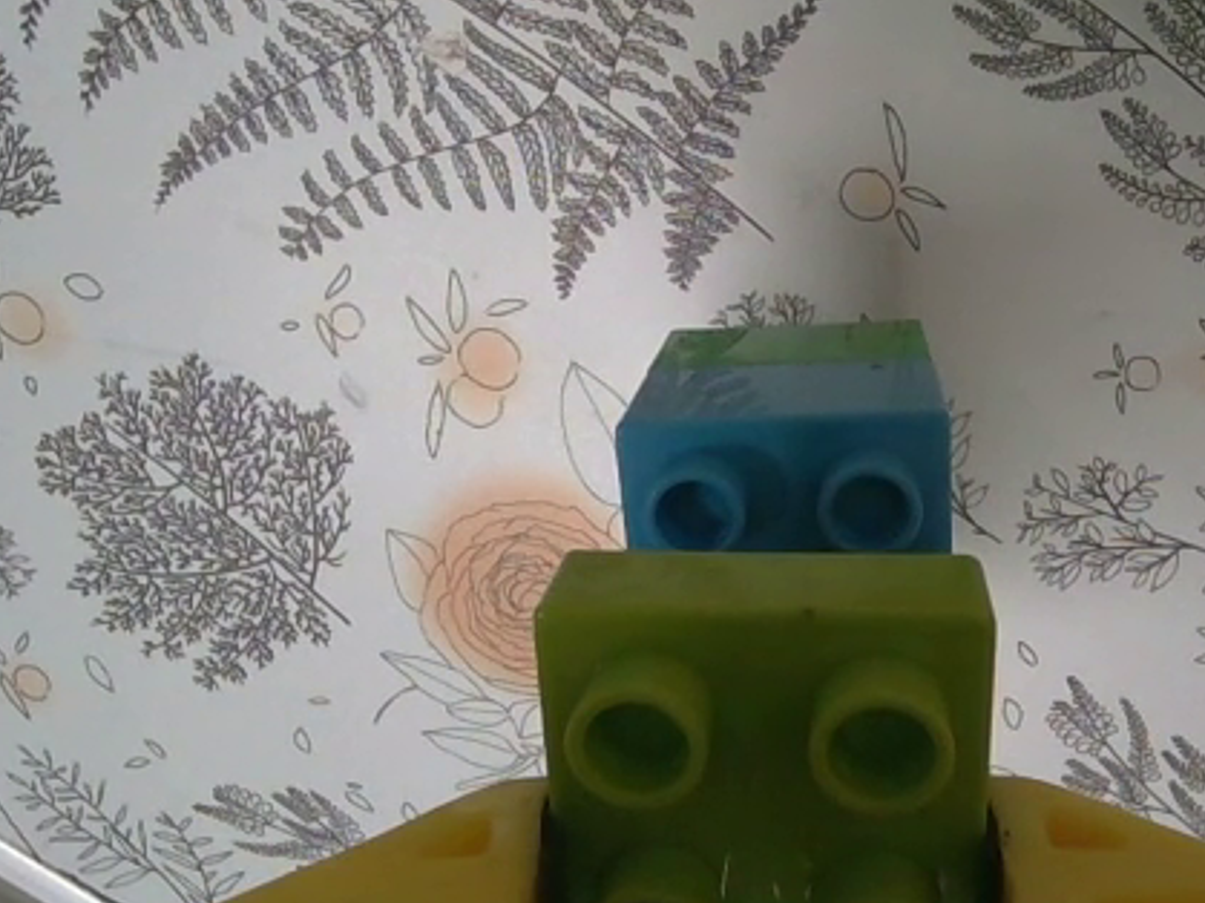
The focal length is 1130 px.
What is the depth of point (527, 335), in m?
0.184
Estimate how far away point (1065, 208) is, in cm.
17.1
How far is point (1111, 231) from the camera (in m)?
0.172
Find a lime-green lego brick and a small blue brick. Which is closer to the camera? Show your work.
Lime-green lego brick: pixel (766, 720), depth ≈ 7.8 cm
Small blue brick: pixel (818, 452), depth ≈ 10.1 cm
Compare the depths: 7.8 < 10.1
Answer: lime-green lego brick
